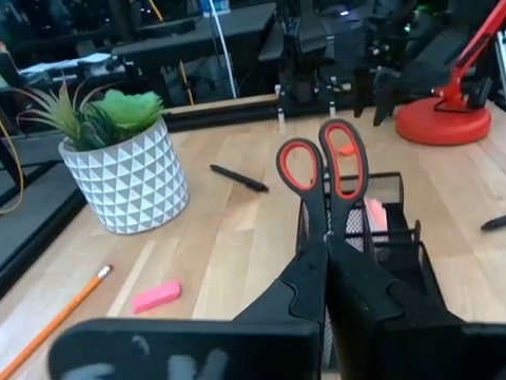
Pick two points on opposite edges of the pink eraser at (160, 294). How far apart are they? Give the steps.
Actual size ≈ 4.9 cm
Opposite edges: (133, 306), (179, 287)
Apparent size = √((179 − 133)² + (306 − 287)²) = 50 px
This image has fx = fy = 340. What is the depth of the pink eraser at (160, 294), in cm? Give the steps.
Depth = focal length × actual size ÷ apparent size = 340 × 4.9 ÷ 50 = 33.3 cm
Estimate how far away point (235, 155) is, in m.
0.61
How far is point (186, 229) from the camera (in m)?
0.45
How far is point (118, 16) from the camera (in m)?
0.99
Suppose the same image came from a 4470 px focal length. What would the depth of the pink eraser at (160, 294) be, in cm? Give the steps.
Depth = focal length × actual size ÷ apparent size = 4470 × 4.9 ÷ 50 = 438.1 cm
